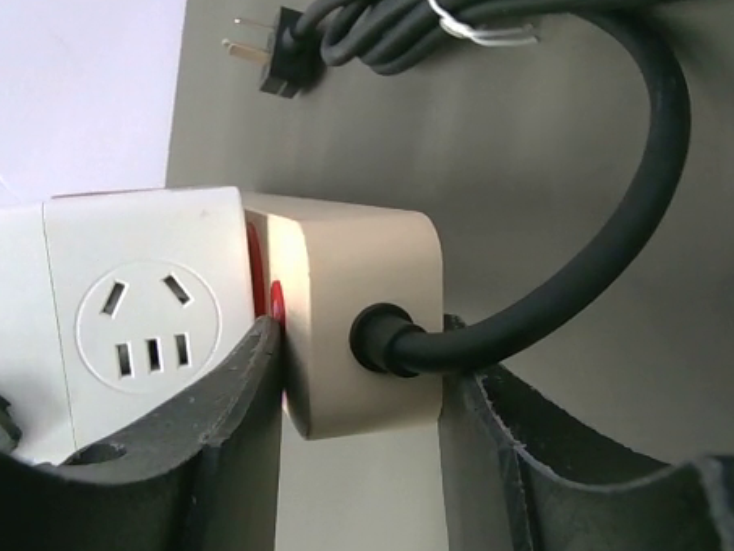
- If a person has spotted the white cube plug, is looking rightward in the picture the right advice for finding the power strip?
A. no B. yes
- B
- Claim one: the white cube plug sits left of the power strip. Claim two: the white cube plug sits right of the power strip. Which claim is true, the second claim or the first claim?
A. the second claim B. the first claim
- B
